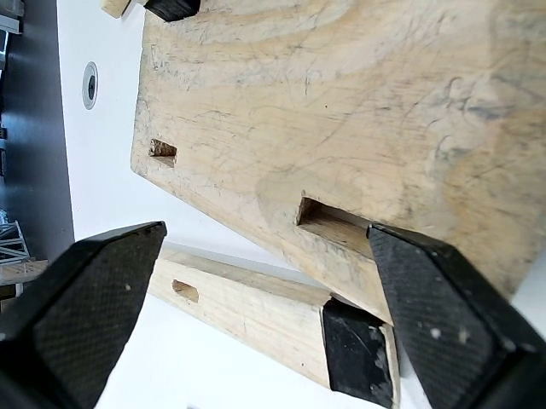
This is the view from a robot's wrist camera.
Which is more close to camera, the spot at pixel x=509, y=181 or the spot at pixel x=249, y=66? The spot at pixel x=509, y=181
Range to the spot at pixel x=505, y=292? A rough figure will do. Around 7 cm
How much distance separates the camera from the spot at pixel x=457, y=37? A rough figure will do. Around 8 cm
